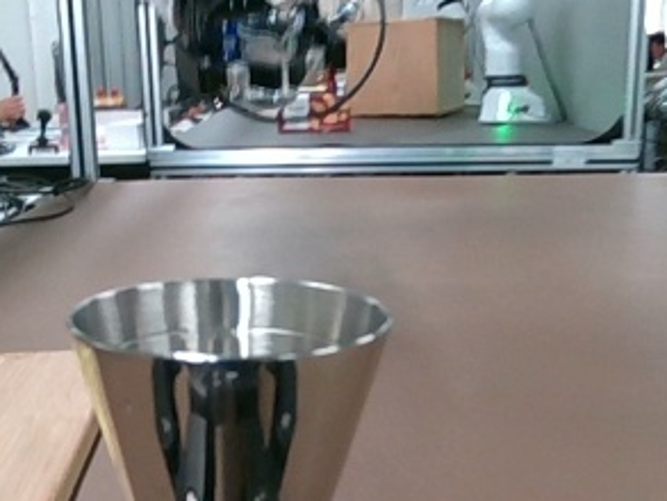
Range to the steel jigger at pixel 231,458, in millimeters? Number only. 110
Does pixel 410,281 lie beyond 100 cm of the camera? No.
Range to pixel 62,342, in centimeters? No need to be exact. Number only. 66
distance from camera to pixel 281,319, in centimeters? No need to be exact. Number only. 14
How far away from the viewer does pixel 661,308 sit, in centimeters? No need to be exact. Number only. 73
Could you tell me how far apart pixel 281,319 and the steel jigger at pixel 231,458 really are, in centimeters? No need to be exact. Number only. 4
